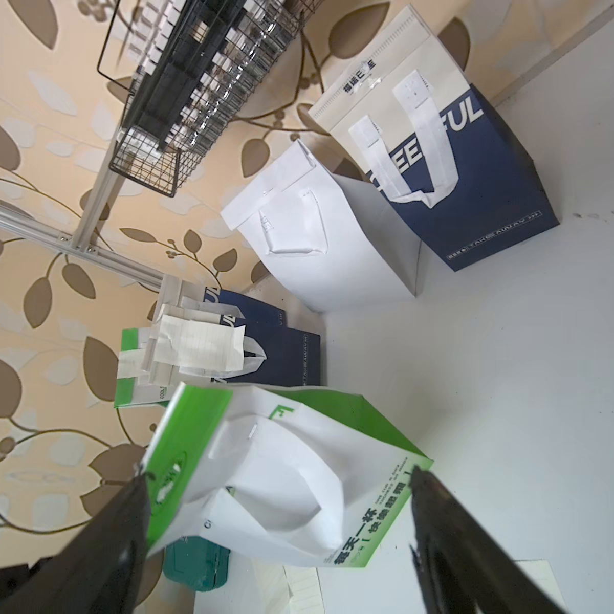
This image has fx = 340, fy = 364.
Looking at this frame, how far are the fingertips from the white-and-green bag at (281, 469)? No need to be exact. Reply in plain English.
The distance separating the white-and-green bag at (281, 469) from the fingertips is 16 cm.
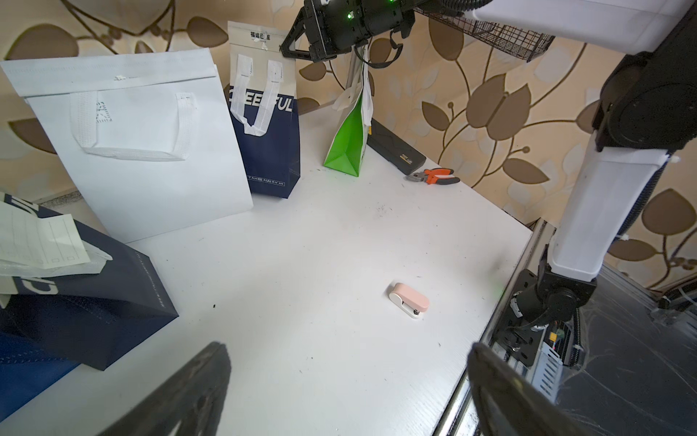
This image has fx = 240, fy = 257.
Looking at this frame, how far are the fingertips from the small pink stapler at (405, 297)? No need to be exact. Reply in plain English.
The distance separating the small pink stapler at (405, 297) from the fingertips is 35 cm.
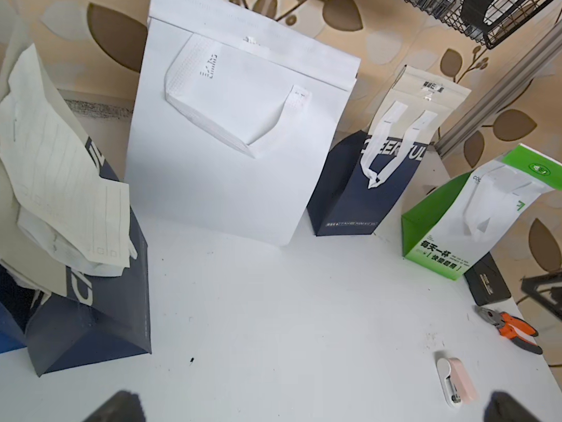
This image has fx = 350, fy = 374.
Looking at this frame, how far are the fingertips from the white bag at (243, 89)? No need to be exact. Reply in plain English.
The distance separating the white bag at (243, 89) from the fingertips is 35 cm.
